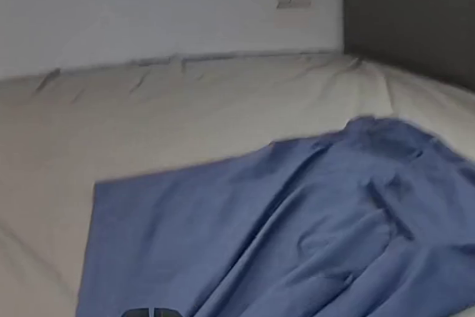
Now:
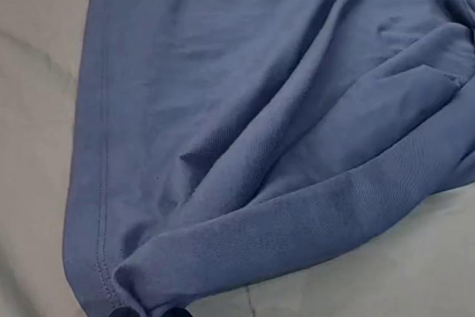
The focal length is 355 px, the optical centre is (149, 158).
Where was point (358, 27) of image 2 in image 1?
[283, 239]
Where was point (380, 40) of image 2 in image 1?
[299, 248]
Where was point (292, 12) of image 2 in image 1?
[232, 235]
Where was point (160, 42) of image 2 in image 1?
[135, 267]
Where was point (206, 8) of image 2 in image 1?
[170, 235]
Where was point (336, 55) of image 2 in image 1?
[259, 269]
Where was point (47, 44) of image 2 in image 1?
[59, 263]
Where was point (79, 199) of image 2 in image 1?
out of view
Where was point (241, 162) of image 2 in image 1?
out of view
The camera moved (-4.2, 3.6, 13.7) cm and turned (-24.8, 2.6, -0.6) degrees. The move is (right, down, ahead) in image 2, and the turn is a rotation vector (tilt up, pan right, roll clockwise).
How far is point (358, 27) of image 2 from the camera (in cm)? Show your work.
In image 1: (283, 239)
Lens distortion: too large to triangulate
Depth ≈ 26.1 cm
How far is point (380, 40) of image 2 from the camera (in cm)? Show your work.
In image 1: (299, 248)
Lens distortion: too large to triangulate
Depth ≈ 25.2 cm
